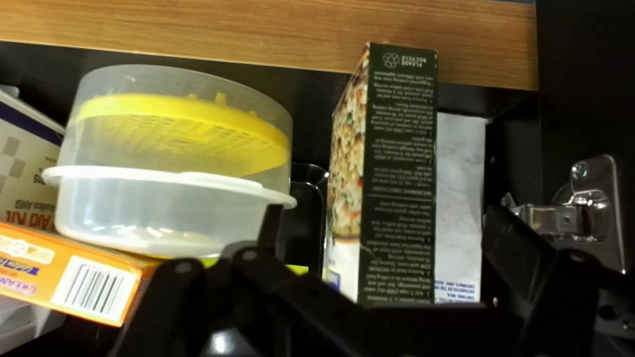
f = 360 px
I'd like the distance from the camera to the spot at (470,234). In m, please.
Approximately 0.234 m.
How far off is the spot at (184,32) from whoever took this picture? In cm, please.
Estimated at 21.1 cm.
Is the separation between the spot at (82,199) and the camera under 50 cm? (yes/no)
yes
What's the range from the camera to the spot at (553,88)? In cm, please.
It's roughly 19.0 cm from the lens.
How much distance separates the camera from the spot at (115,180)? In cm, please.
Estimated at 20.8 cm.
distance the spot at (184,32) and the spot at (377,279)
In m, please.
About 0.174 m, straight-line.
